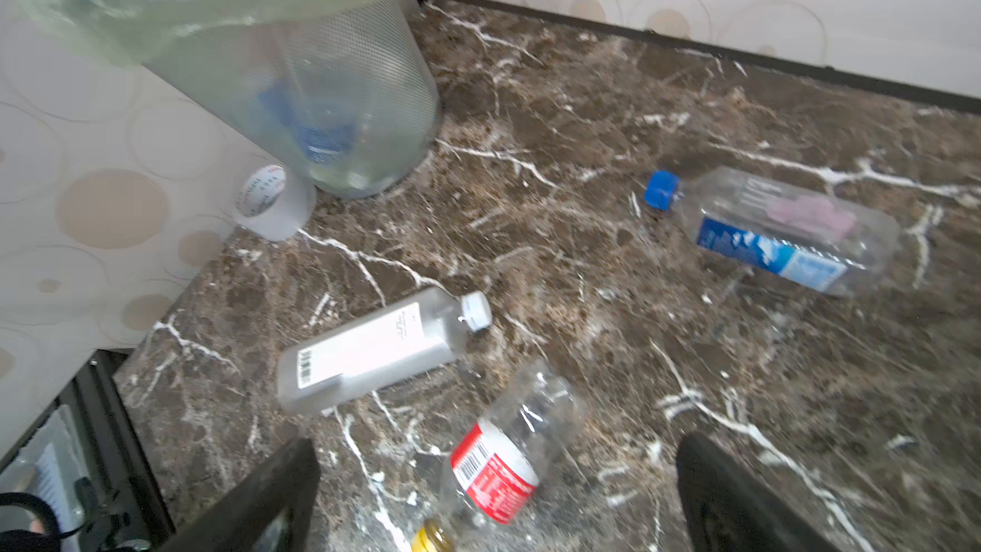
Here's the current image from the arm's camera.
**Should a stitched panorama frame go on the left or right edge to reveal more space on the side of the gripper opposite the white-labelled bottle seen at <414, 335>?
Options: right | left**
right

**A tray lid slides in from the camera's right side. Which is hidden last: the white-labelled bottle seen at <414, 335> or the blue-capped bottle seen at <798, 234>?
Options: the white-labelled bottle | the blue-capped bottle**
the white-labelled bottle

